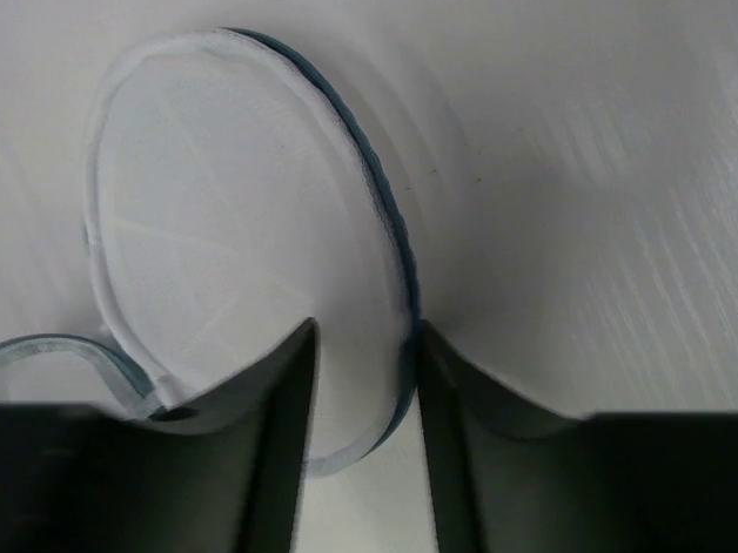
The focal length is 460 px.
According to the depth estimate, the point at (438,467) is 9.5 centimeters from the camera.
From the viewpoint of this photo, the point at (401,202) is 13.8 centimeters away.
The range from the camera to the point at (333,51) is 13.7 centimeters.
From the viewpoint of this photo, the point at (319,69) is 14.1 centimeters away.
